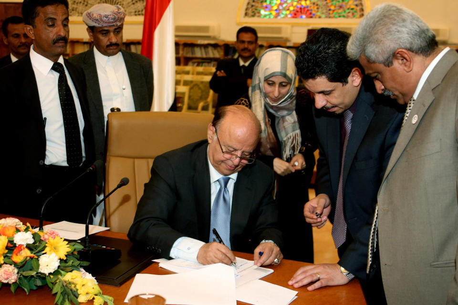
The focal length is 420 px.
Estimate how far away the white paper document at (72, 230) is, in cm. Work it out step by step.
Edge pixels: (43, 226), (109, 228)
Real size across the view ≈ 29.3 cm
Apparent size = √((109 - 43)² + (228 - 226)²) = 66 px
Distance from the camera = focal length × real size / apparent size = 420 × 29.3 / 66 = 186.5 cm
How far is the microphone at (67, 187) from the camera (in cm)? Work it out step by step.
Edge pixels: (91, 165), (38, 226)
Real size across the view ≈ 33.1 cm
Apparent size = √((91 - 38)² + (226 - 165)²) = 81 px
Distance from the camera = focal length × real size / apparent size = 420 × 33.1 / 81 = 171.6 cm
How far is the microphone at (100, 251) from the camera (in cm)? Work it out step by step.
Edge pixels: (121, 179), (112, 263)
Real size across the view ≈ 30.2 cm
Apparent size = √((121 - 112)² + (263 - 179)²) = 84 px
Distance from the camera = focal length × real size / apparent size = 420 × 30.2 / 84 = 151.0 cm
